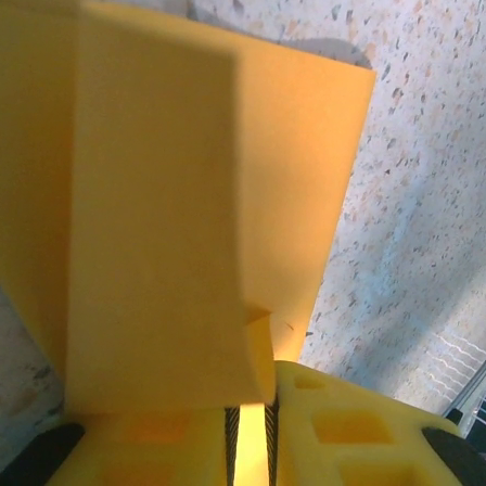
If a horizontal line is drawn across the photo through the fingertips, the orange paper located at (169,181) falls above it.
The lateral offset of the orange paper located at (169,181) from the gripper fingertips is 1.0 centimetres to the left.
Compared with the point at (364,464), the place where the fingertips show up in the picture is higher.
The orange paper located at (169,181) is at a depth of 5.3 centimetres.
